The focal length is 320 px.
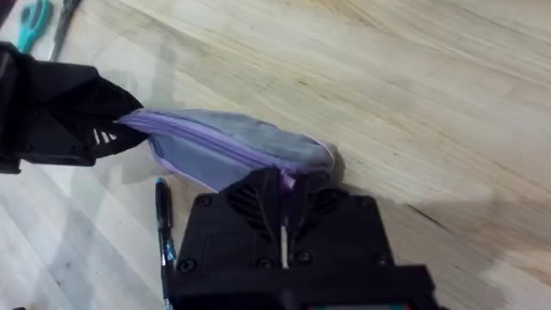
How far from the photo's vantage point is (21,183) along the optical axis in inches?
19.01

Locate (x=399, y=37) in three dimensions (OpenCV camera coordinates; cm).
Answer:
(11.7, -11.0, 30.7)

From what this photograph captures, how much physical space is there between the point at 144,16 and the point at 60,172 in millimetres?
256

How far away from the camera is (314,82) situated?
0.33m

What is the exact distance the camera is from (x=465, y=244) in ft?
0.82

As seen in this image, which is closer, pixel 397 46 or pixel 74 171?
pixel 397 46

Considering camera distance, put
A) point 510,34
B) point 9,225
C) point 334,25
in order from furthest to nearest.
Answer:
point 9,225, point 334,25, point 510,34

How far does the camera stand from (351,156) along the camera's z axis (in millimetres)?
300

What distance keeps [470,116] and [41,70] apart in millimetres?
375

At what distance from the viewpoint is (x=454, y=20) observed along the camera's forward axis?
29.0cm

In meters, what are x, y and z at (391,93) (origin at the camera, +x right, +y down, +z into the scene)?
(0.106, -0.054, 0.298)

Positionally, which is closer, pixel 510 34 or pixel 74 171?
pixel 510 34

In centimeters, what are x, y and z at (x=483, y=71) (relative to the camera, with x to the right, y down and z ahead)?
(17.6, -6.8, 27.2)

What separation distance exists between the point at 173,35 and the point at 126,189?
21.2cm

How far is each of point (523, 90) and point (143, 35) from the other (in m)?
0.45

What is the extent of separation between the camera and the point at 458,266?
24.9 centimetres

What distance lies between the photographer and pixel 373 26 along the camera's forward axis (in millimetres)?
319

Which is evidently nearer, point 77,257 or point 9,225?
point 77,257

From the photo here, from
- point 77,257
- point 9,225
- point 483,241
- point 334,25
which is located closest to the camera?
point 483,241

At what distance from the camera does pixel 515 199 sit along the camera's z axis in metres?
0.24

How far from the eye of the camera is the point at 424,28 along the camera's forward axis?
299mm

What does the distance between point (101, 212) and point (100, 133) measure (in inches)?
6.46

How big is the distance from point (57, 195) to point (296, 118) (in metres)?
0.37
